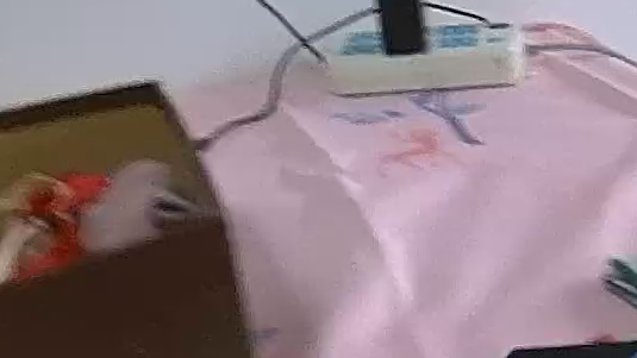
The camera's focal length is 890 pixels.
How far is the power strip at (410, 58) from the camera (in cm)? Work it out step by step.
True size ≈ 16.7 cm
Endpoints: (325, 64), (523, 51)
Apparent size = √((523 − 325)² + (64 − 51)²) = 198 px
Distance = focal length × true size / apparent size = 890 × 16.7 / 198 = 75.1 cm
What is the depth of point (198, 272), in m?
0.27
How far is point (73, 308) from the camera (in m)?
0.26
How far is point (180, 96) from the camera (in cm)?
79.6
